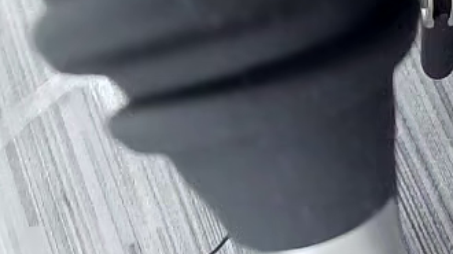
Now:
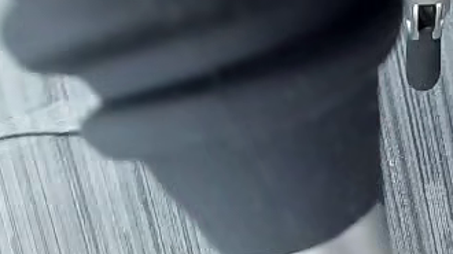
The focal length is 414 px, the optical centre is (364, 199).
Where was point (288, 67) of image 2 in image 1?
on the gripper
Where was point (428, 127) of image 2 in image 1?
out of view
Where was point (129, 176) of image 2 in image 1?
out of view
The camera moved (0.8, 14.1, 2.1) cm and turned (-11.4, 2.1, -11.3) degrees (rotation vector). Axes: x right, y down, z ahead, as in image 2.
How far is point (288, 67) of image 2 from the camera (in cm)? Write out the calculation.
Same point in image 1: it moves with the camera, so can't triangulate
Depth: about 5.0 cm
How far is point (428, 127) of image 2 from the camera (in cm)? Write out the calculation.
Same point in image 1: out of view, so can't triangulate
Depth: about 58.4 cm
